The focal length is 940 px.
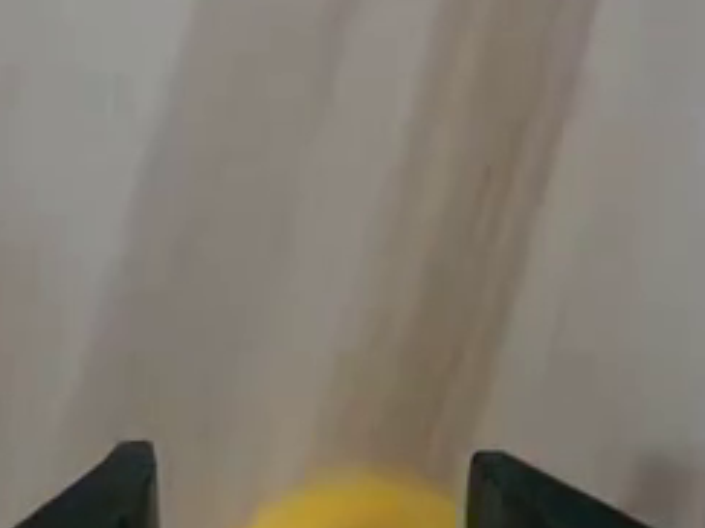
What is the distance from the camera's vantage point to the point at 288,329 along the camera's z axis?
17.0 cm

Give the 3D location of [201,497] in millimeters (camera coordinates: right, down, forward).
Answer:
(-27, 42, 164)

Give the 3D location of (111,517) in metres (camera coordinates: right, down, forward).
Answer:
(-0.022, 0.023, 0.083)

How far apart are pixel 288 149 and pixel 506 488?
9.0 cm

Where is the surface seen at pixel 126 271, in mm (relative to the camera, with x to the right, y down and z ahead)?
(-39, 1, 158)

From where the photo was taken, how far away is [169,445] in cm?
16.2

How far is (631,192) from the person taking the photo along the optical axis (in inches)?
7.89

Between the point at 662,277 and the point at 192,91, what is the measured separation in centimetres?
10.6

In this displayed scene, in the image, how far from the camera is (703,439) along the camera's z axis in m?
0.211

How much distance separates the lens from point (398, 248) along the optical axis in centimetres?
17.9

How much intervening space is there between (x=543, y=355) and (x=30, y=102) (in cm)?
11.0

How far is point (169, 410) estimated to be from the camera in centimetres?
16.1

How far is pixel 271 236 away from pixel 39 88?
4.7cm

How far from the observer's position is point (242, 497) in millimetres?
167

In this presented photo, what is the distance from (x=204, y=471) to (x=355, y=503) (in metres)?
0.027

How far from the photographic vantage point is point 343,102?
0.570ft

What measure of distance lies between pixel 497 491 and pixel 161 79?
96 millimetres

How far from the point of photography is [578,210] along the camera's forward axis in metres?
0.195
